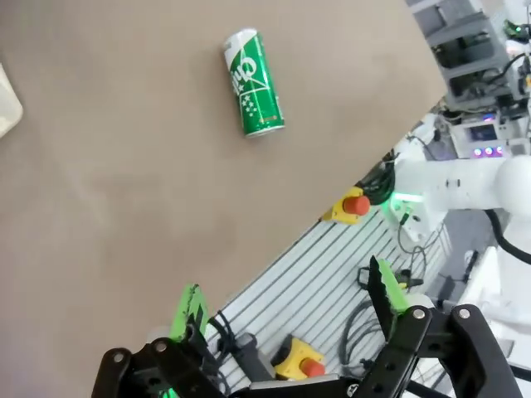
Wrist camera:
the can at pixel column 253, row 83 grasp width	1.9 inches
